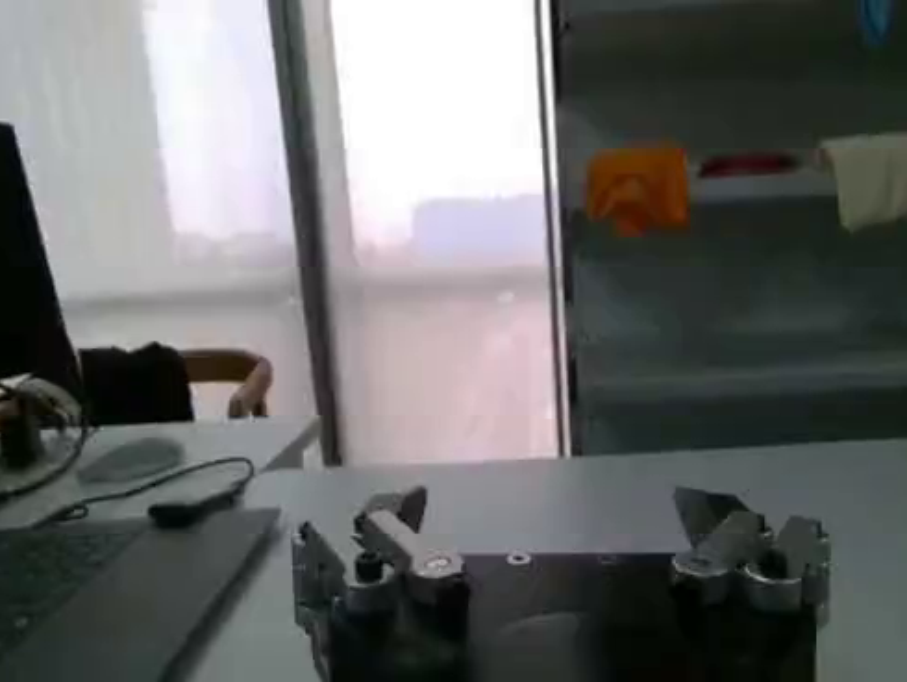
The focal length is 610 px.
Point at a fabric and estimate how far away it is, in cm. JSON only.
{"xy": [889, 167], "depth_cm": 107.5}
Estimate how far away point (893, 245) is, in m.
1.452
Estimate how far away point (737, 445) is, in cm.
153.2
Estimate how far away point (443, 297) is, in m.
1.740
